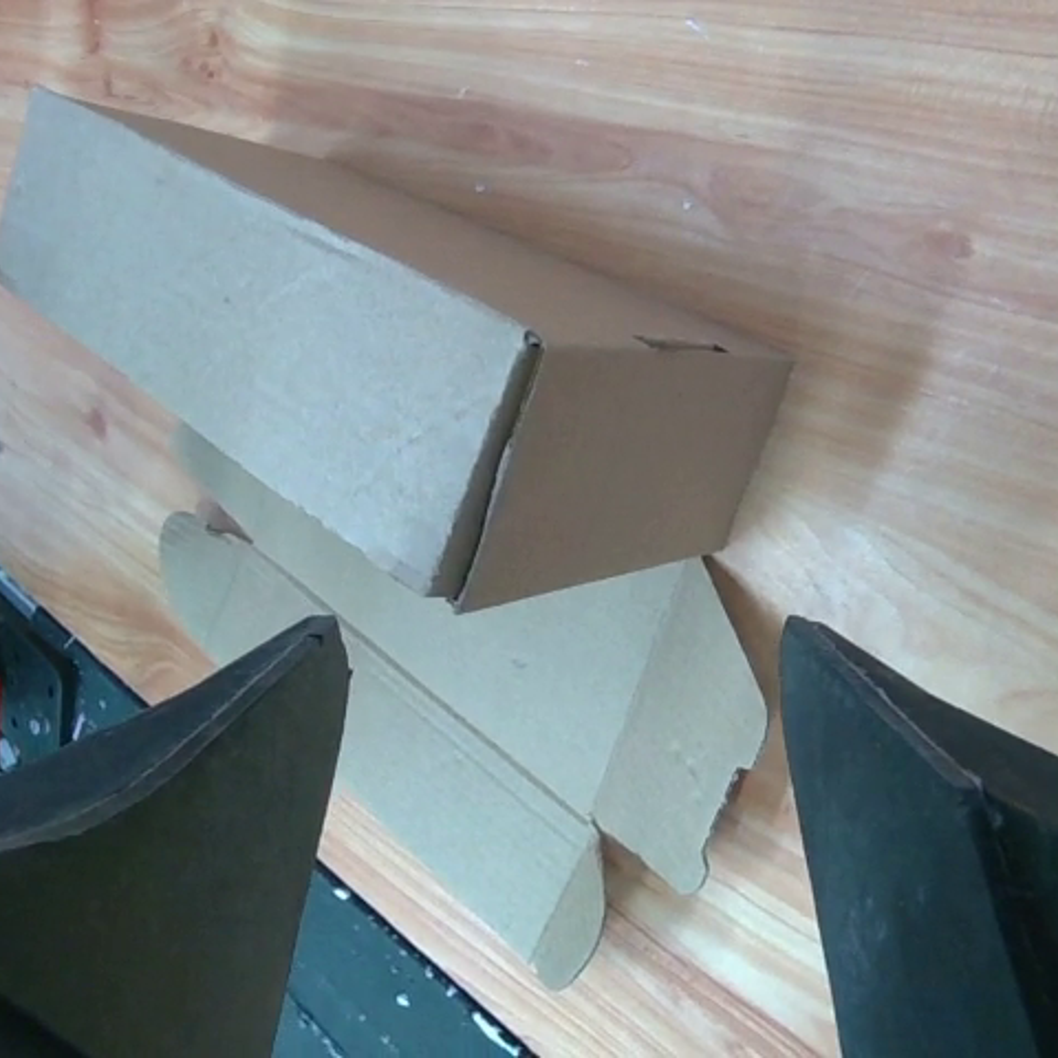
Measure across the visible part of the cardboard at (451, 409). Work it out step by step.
Real size ~ 19.7 cm
Edge pixels: (0, 220), (730, 526)
Size in pixels = sqrt((730 - 0)**2 + (526 - 220)**2) = 792 px
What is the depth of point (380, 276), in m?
0.163
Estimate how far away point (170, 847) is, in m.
0.082
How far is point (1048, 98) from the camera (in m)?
0.176
